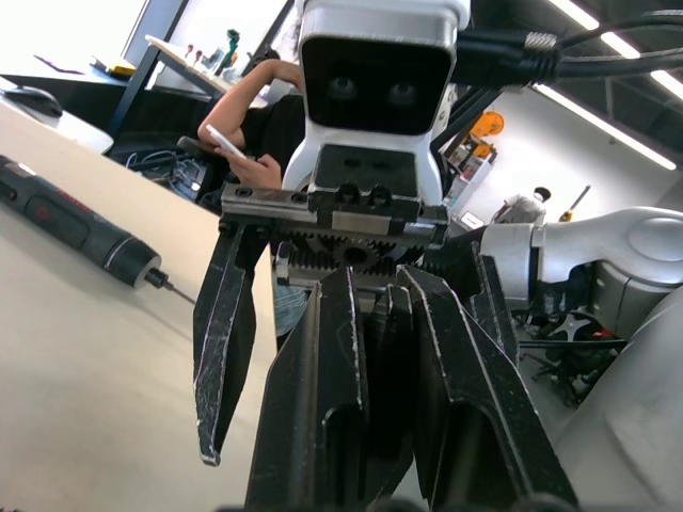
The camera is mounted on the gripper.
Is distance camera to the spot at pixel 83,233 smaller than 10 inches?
no

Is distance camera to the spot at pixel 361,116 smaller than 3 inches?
no

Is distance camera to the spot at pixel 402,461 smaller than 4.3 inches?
yes

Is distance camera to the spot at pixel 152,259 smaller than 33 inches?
yes

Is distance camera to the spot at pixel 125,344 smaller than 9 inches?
no

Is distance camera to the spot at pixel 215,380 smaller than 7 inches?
yes

